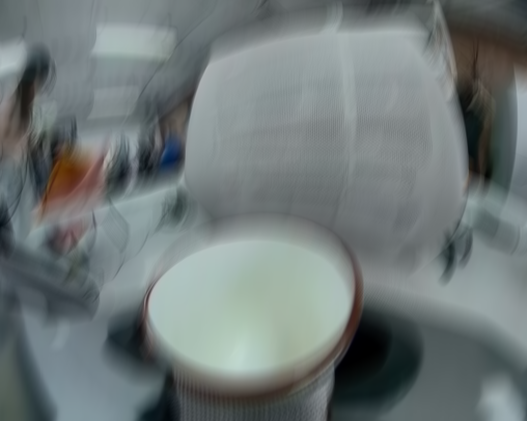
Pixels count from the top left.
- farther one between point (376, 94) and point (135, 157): point (135, 157)
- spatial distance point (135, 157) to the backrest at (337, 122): 202.4 inches
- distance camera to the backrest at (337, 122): 7.7 inches
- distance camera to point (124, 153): 95.3 inches
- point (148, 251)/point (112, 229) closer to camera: point (148, 251)
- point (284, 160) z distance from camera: 9.3 inches
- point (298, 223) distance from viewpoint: 10.8 inches
